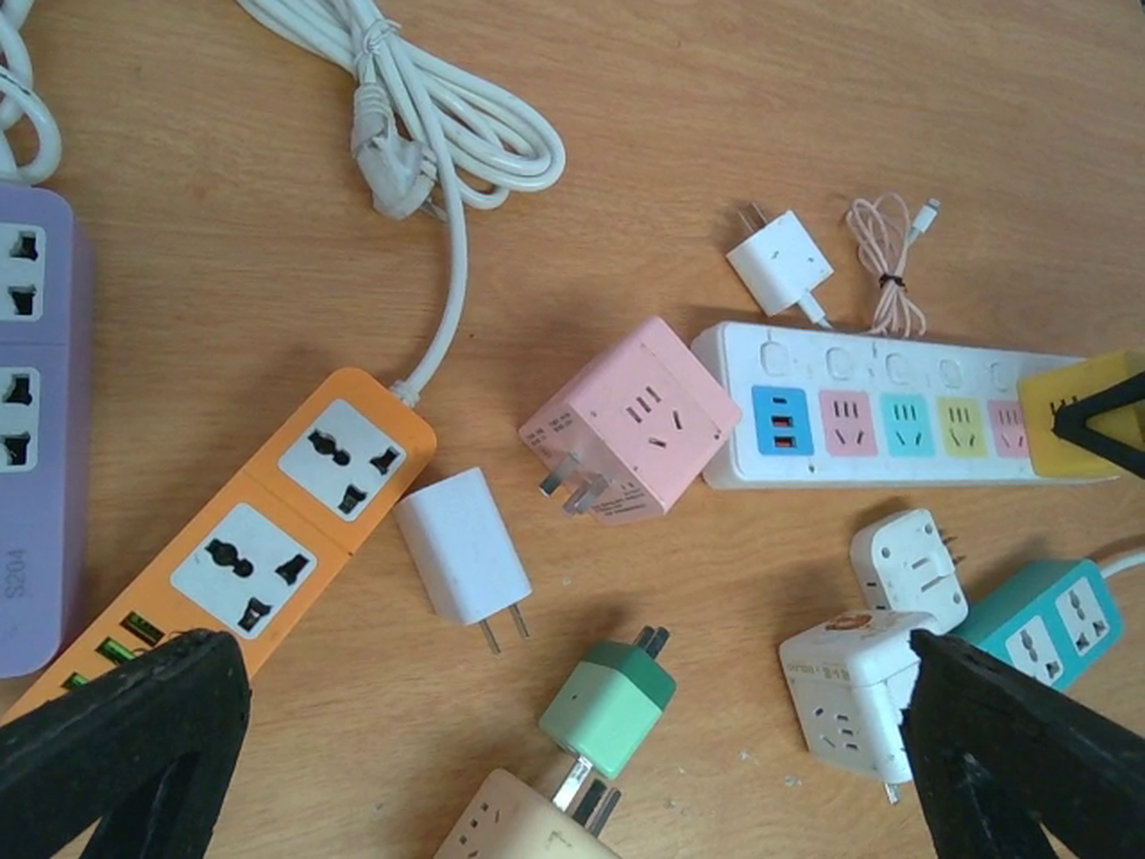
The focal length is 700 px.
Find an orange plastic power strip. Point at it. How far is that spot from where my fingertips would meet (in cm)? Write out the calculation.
Where the fingertips would meet: at (571, 672), depth ≈ 9.5 cm
Orange plastic power strip: at (253, 562), depth ≈ 23.5 cm
Ahead = object depth - fingertip depth = 23.5 - 9.5 = 14.0 cm
Right of the fingertips ≈ -10.6 cm
Down from the fingertips ≈ 1.3 cm
Straight-line distance = √(ahead² + right² + down²) = √(14.0² + (-10.6)² + 1.3²) = 17.6 cm
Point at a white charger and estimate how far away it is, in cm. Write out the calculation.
Pixel: (451, 523)
Edge pixels: (435, 485), (491, 617)
Apparent span = √((491 - 435)² + (617 - 485)²) = 143 px
Physical span ≈ 5.0 cm
Depth = focal length · physical span / apparent span = 700 · 5.0 / 143 = 24.5 cm
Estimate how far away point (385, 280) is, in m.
0.31
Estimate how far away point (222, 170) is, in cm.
29.0
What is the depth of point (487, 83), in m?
0.32
